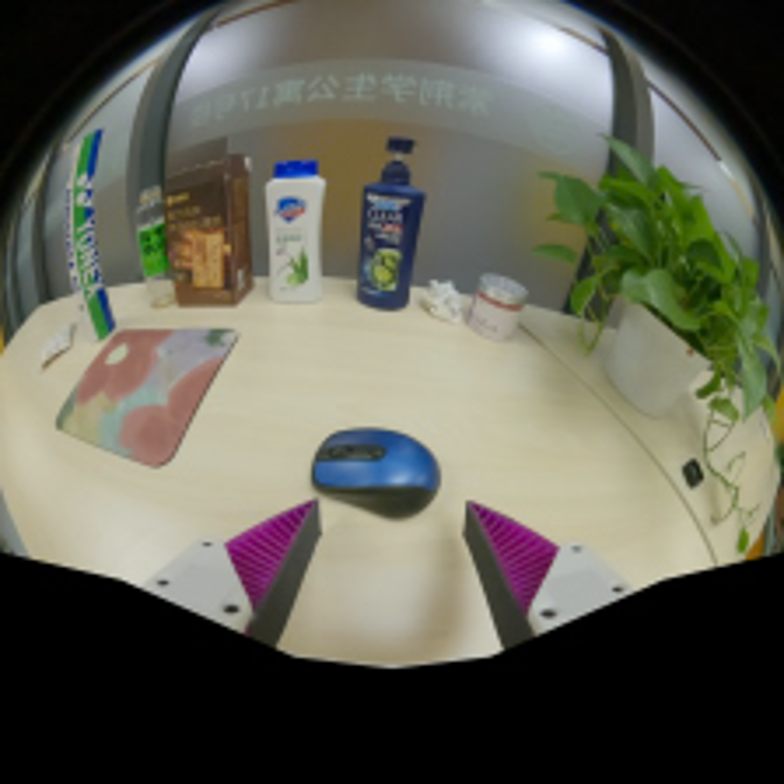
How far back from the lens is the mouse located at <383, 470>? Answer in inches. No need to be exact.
8 in

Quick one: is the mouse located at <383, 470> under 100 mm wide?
yep

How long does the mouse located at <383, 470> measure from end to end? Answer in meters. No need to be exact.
0.09 m

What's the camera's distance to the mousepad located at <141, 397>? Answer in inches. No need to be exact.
10 in

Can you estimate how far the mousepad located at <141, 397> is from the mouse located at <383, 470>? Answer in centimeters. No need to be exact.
27 cm

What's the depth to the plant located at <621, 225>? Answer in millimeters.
201 mm

